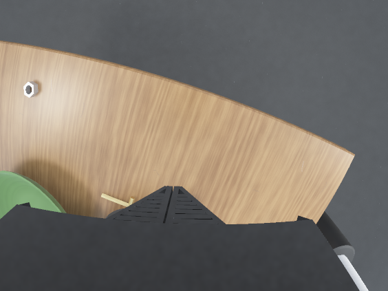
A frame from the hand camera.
> Give me the depth of the nut at x=28, y=89.
Relative to the camera, the nut at x=28, y=89 sits at a depth of 19.7cm.
> Kindly provide the distance between the point at x=246, y=132 and the hex key at x=117, y=200.
The direct distance between the point at x=246, y=132 and the hex key at x=117, y=200 works out to 16.2cm.
> How far into the scene is the point at x=357, y=246, counting from the camera?
The picture puts the point at x=357, y=246 at a depth of 135.2cm.
> What's the distance from my viewpoint to the hex key at x=117, y=200?
In this image, the depth of the hex key at x=117, y=200 is roughly 24.0cm.
> Estimate depth: the point at x=38, y=78.
The point at x=38, y=78 is at a depth of 19.8cm.
> Give the 3D distance separating the point at x=357, y=246 and the nut at x=28, y=89.
The vector from the point at x=357, y=246 to the nut at x=28, y=89 has a length of 213.9cm.
